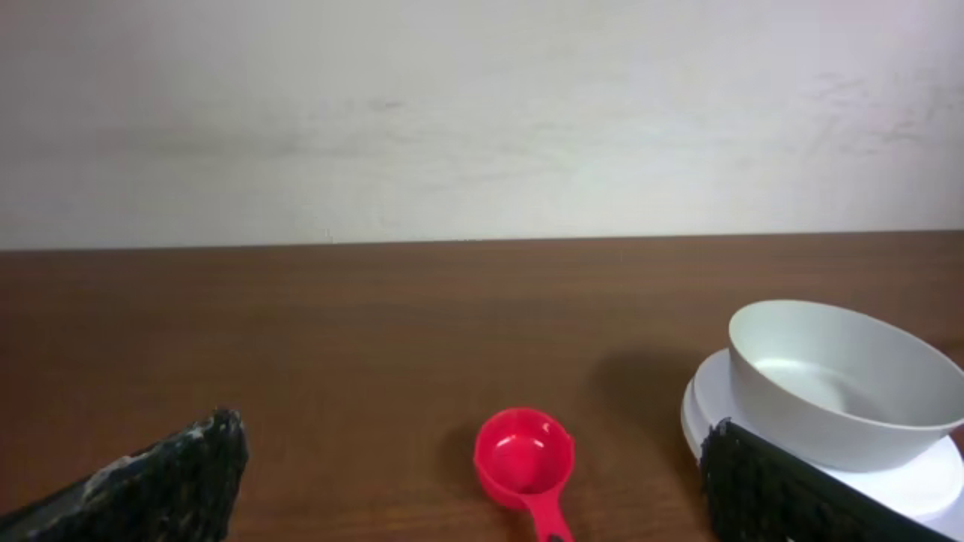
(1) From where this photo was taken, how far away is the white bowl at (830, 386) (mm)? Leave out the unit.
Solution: 322
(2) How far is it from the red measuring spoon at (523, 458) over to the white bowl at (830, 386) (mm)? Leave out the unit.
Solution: 211
